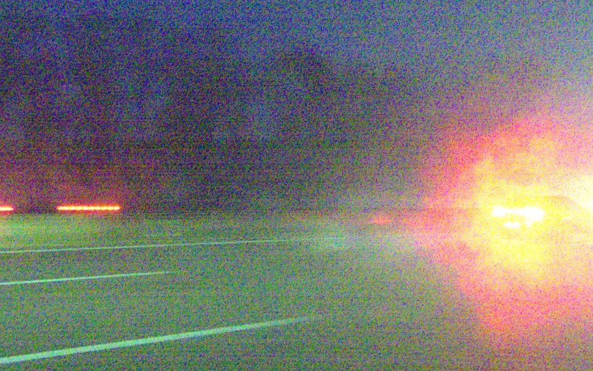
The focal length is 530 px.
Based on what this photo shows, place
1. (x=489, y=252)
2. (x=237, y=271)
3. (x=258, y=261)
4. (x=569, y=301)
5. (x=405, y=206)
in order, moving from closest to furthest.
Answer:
(x=569, y=301)
(x=237, y=271)
(x=258, y=261)
(x=489, y=252)
(x=405, y=206)

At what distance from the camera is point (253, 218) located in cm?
1639

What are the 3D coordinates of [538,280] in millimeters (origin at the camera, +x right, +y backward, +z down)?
(4083, -9805, 1561)

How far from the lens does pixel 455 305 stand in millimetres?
7282

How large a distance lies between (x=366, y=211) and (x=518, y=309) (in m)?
12.2

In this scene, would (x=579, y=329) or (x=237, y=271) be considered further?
(x=237, y=271)

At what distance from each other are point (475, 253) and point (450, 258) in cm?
180

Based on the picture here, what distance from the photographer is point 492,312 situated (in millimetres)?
6956

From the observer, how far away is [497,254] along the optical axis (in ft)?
42.8

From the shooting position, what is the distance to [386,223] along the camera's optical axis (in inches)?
782

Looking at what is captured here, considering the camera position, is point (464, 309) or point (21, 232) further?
point (21, 232)

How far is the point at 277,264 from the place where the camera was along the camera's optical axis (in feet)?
32.5

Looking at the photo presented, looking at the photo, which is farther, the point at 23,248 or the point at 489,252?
the point at 489,252

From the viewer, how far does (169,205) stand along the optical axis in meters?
14.6

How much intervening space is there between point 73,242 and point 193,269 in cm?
507

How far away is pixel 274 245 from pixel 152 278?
5.11m

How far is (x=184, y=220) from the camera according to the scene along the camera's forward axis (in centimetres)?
1486

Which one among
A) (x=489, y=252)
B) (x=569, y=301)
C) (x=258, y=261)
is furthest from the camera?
(x=489, y=252)

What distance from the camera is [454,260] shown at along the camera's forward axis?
11625 mm

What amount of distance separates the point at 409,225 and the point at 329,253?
9124mm

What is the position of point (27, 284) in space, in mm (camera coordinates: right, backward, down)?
(-3883, -7289, 1383)

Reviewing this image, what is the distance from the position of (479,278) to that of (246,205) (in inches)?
325

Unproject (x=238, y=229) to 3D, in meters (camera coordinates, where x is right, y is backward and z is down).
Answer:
(-1.74, -15.75, 1.26)
